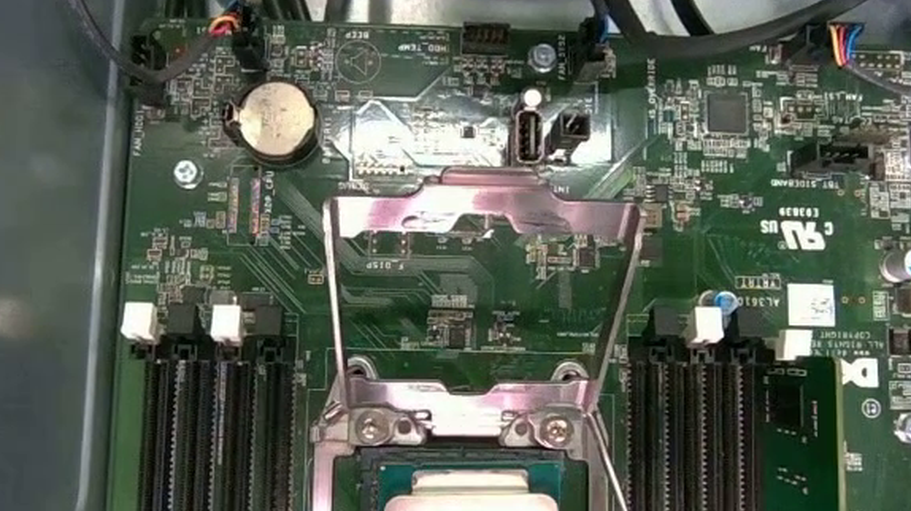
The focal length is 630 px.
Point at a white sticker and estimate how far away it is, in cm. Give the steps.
Pixel: (808, 302)
Endpoints: (787, 305), (834, 305)
Span in the image = 834 - 787 = 47 px
Real span ≈ 1.3 cm
Depth = focal length × real span / span in the image = 630 × 1.3 / 47 = 17.4 cm
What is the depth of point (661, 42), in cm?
16.2
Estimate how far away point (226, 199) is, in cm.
16.7
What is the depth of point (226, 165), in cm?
16.8
